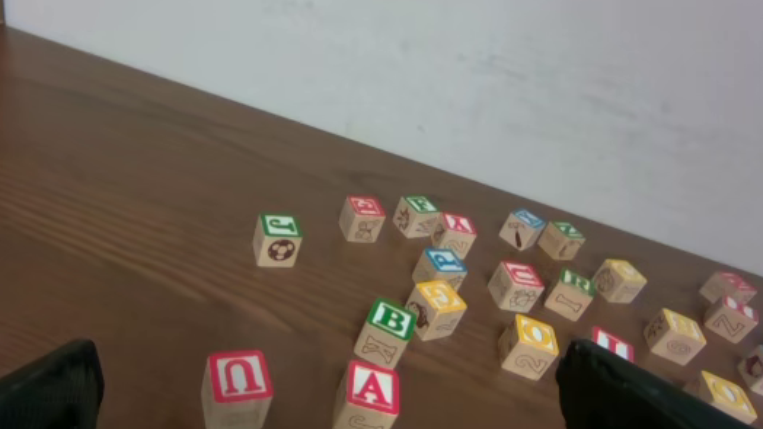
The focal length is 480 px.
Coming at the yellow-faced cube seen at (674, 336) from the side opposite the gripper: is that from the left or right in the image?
right
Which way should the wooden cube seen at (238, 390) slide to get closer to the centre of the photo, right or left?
right
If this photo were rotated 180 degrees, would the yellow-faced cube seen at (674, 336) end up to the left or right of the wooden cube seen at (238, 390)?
left
